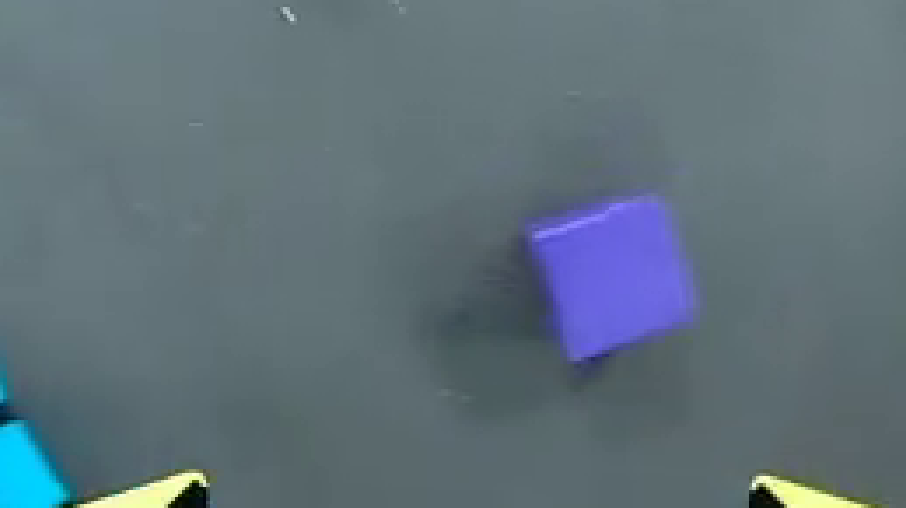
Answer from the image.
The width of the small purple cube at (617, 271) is 0.03 m.
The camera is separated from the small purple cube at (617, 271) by 0.16 m.
